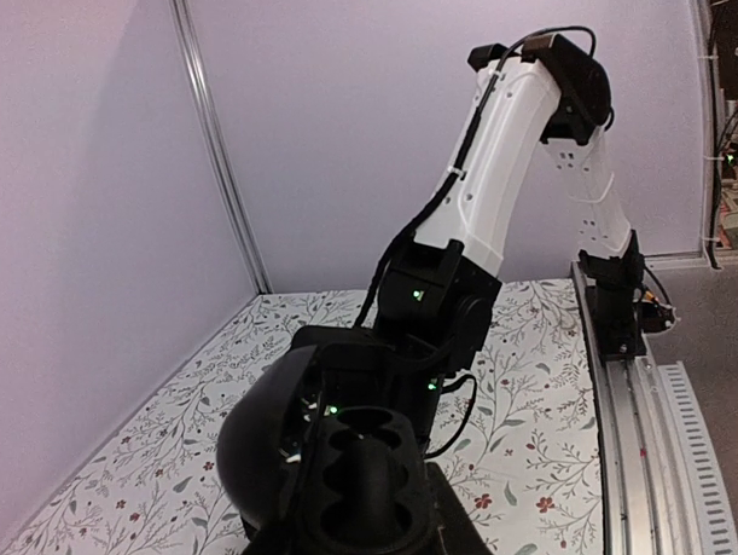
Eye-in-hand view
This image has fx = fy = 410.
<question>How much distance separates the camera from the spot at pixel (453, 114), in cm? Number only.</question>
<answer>71.1</answer>
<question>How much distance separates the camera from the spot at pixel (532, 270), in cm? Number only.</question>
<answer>78.9</answer>
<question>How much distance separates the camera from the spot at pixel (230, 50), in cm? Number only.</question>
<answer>78.7</answer>
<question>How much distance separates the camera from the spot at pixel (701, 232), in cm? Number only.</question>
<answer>62.6</answer>
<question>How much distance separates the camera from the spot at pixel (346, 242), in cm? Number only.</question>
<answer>90.9</answer>
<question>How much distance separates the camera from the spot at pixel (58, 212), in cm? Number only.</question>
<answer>53.7</answer>
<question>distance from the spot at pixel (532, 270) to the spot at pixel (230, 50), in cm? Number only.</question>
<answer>80.4</answer>
